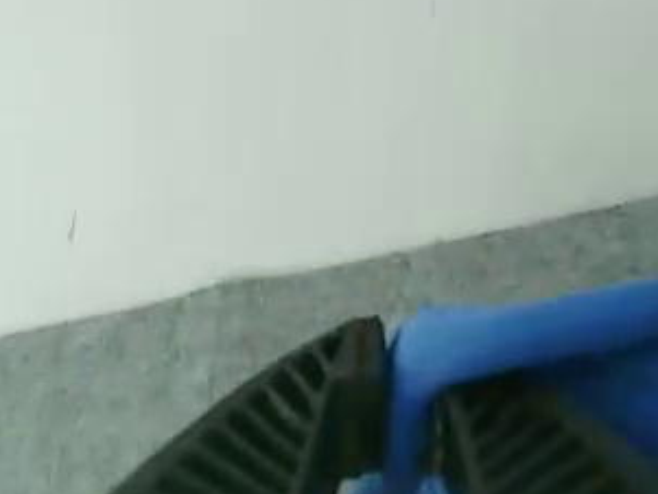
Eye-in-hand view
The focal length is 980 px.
depth reading for pixel x=589, y=265	46.4 centimetres
camera distance pixel x=383, y=309 minus pixel x=519, y=405	37.1 centimetres
farther one between pixel x=53, y=269 and pixel x=490, y=457	pixel x=53, y=269
